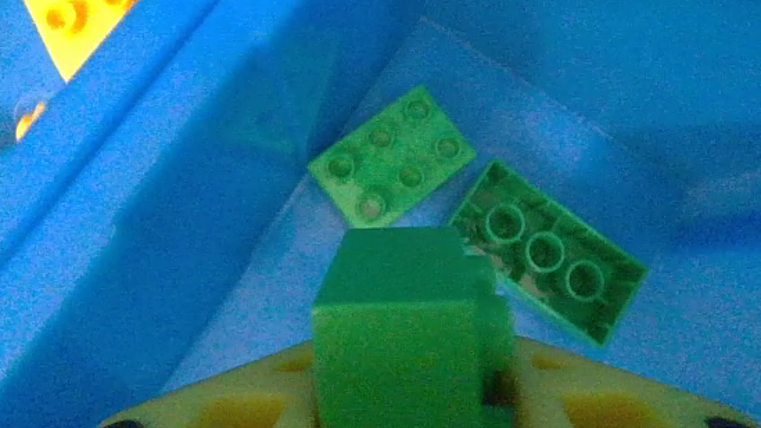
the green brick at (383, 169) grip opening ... 31 mm
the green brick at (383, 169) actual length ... 47 mm
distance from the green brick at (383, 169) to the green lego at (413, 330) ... 115 mm
